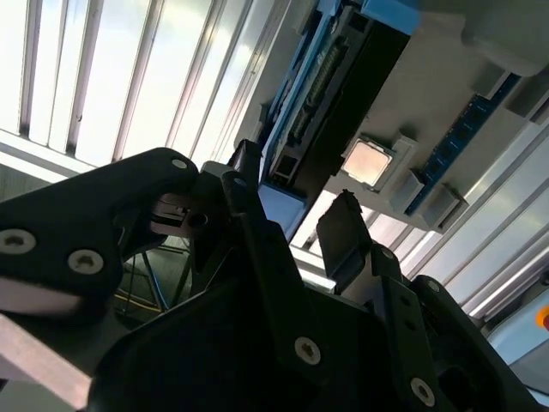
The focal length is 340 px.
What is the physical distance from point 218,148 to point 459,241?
0.256 m

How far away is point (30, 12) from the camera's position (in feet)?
0.811

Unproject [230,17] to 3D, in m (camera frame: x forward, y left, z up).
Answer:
(0.245, 0.031, 0.135)

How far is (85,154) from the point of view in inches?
12.00

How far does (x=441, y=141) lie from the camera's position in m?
0.278

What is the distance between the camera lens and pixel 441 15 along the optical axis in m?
0.137

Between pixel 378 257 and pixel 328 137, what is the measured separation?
4.7cm

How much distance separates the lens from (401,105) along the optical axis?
0.864 feet

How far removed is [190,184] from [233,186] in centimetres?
1.3

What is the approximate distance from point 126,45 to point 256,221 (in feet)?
0.761

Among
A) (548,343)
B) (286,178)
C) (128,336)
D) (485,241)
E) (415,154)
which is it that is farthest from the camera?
(548,343)

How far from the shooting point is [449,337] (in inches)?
3.95

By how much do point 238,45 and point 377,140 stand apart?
13.2 cm

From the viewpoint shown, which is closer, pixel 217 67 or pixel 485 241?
pixel 217 67

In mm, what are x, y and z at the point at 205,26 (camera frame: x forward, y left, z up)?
(248, 49, 131)

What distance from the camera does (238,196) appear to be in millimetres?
102

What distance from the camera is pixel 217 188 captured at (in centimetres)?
10.8

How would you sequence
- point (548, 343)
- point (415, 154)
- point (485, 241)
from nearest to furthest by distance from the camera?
point (415, 154), point (485, 241), point (548, 343)

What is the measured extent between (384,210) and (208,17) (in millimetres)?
218

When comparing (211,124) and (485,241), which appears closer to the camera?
(211,124)

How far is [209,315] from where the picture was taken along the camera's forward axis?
2.77 inches

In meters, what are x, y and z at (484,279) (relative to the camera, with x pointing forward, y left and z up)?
(0.369, -0.231, -0.082)

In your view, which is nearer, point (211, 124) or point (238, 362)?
point (238, 362)
